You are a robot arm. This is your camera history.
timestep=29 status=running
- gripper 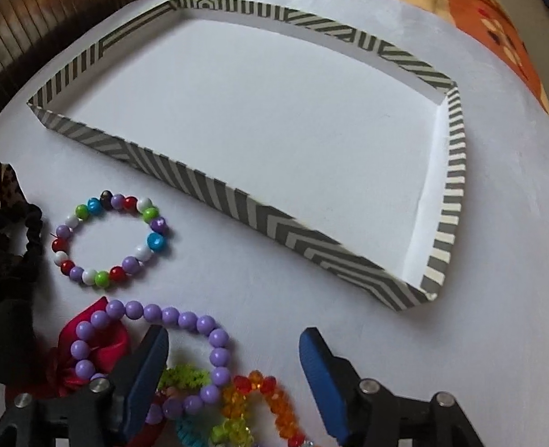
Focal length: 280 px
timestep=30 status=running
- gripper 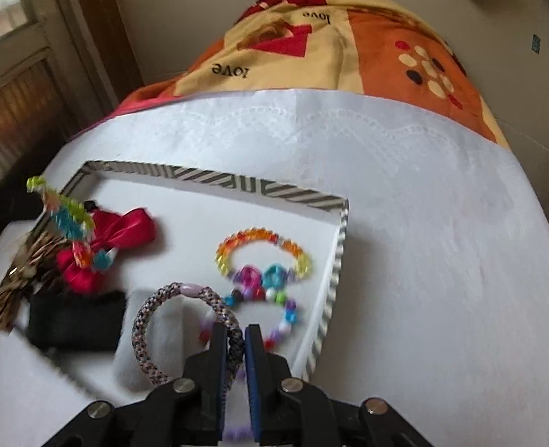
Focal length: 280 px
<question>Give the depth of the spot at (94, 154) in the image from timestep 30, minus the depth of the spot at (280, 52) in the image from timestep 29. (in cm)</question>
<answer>10.6</answer>
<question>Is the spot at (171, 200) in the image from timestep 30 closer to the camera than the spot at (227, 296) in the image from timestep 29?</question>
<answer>No.</answer>
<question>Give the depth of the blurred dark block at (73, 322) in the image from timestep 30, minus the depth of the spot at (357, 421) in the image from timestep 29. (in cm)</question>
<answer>11.1</answer>
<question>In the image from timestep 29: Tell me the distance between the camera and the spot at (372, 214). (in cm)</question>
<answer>16.2</answer>
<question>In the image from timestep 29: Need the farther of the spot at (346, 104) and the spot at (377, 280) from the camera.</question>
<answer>spot at (346, 104)</answer>
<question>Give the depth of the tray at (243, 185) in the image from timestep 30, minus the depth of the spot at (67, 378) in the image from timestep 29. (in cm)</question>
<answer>18.0</answer>
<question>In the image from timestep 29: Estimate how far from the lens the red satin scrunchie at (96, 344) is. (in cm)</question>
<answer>9.7</answer>
